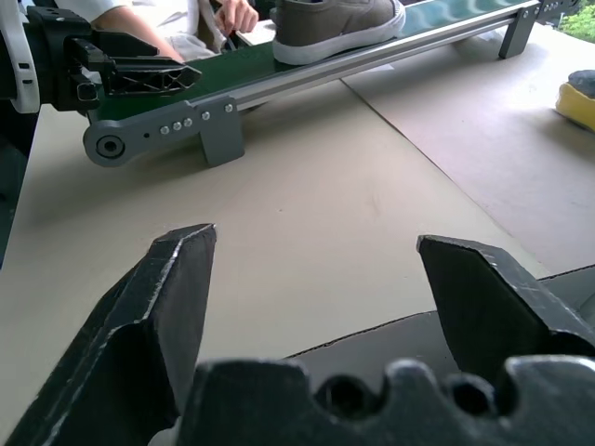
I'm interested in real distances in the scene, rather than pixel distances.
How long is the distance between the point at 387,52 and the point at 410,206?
0.177m

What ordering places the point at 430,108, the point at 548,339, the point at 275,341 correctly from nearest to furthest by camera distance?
the point at 548,339 → the point at 275,341 → the point at 430,108

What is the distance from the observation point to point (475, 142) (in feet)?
1.213

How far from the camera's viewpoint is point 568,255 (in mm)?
260

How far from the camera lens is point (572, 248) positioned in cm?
26.5

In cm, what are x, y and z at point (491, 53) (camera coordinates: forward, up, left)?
(52.0, 24.1, -28.4)

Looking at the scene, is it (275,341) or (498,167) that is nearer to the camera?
(275,341)

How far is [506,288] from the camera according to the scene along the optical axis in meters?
0.067

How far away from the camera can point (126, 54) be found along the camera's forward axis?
0.897 feet

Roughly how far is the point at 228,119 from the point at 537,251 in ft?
0.887

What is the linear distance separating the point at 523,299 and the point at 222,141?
310 mm

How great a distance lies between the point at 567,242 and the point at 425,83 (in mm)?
278

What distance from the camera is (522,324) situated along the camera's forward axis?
6.3 centimetres

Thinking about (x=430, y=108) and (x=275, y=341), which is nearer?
(x=275, y=341)

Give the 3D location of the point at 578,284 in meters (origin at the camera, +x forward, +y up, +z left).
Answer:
(0.150, -0.026, -0.118)

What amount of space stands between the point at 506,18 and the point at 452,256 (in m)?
0.496

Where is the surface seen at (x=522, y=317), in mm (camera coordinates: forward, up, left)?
(63, -17, -40)

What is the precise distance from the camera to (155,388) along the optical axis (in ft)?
0.206

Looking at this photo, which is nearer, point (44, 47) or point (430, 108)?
point (44, 47)

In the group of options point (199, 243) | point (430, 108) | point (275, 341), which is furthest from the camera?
point (430, 108)

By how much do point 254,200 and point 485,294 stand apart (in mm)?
259

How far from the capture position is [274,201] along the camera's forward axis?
319 millimetres

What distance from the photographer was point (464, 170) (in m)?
0.339
